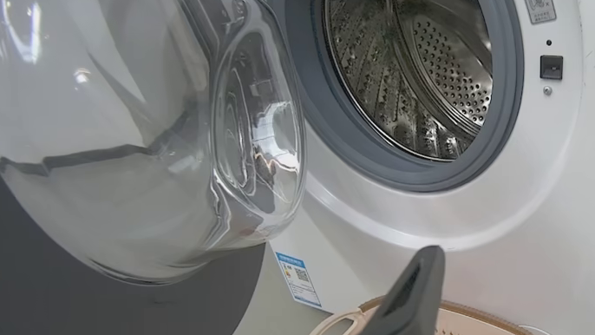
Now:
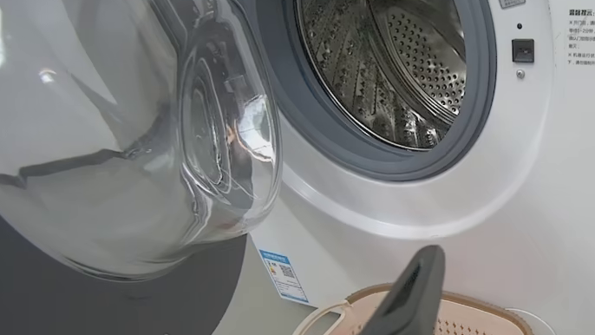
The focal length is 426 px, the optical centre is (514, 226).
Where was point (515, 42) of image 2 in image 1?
[544, 59]
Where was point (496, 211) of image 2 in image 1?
[515, 227]
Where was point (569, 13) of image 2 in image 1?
out of view
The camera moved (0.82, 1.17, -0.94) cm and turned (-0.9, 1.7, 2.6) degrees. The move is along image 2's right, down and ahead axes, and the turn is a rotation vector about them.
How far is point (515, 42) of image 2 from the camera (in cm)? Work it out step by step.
Same point in image 1: (544, 59)
Lens distortion: small
With the camera's turn undone = (544, 59) rotated by (0.9, -1.7, -2.6) degrees = (524, 51)
Shift in x = 524 - 515 = 9 px, too small to triangulate
Depth ≈ 40.7 cm
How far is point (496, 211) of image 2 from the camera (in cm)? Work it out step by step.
Same point in image 1: (515, 227)
Lens distortion: small
With the camera's turn undone = (515, 227) rotated by (0.9, -1.7, -2.6) degrees = (502, 221)
Shift in y = 221 - 211 = 10 px
Pixels from centre = 221 - 226 = -5 px
Depth = (focal length × move down - pixels from centre × move ahead) / shift = (426 × 1.17 - (-5) × (-0.94)) / 10 = (498.42 - 4.7) / 10 = 493.72 / 10 = 49.4 cm
